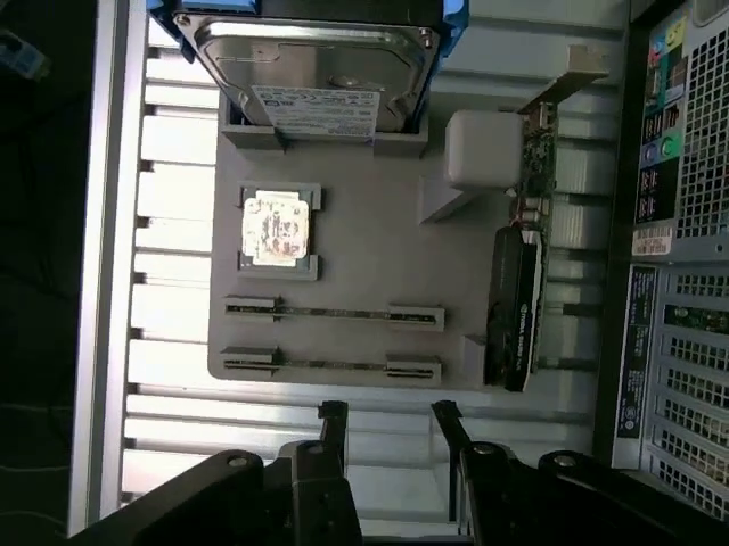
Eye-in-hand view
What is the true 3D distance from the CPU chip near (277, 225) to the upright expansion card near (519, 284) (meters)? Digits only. 0.156
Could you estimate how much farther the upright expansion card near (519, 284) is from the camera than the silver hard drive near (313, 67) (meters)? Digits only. 0.050
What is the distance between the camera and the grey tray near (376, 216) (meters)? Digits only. 0.309
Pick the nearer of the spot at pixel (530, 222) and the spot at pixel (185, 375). spot at pixel (530, 222)
